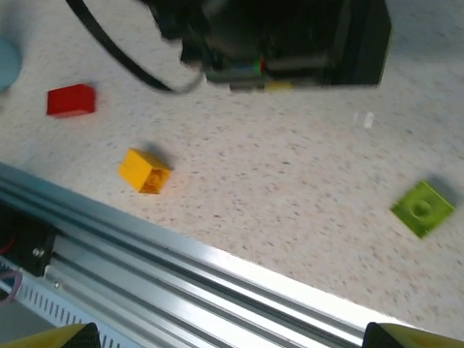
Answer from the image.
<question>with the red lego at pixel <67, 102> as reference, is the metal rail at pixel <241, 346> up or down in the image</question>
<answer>Down.</answer>
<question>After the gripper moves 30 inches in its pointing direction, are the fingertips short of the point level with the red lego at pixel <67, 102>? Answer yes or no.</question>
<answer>No.</answer>
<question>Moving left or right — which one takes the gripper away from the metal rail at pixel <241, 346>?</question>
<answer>Left.</answer>
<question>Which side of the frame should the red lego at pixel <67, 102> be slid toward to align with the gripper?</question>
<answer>Right.</answer>
